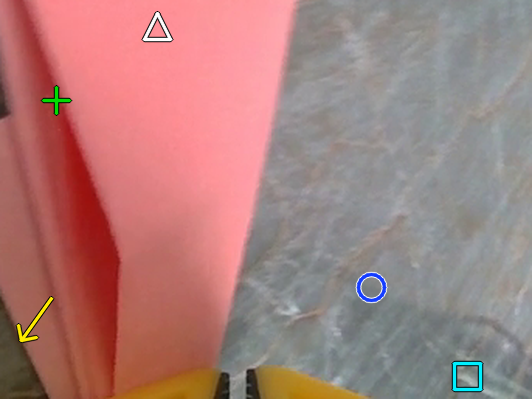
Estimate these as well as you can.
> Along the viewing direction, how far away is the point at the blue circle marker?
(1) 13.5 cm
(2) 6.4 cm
1
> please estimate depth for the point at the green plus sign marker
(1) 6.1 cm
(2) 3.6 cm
1
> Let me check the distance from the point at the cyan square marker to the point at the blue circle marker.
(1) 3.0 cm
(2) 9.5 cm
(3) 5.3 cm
2
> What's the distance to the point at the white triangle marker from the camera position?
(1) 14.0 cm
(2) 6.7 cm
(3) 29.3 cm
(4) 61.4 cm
2
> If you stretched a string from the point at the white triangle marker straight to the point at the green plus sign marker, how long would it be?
1.4 cm
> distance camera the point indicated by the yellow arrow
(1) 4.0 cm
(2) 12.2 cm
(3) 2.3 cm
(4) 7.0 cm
4
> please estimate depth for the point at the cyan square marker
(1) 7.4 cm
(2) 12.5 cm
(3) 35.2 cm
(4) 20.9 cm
4
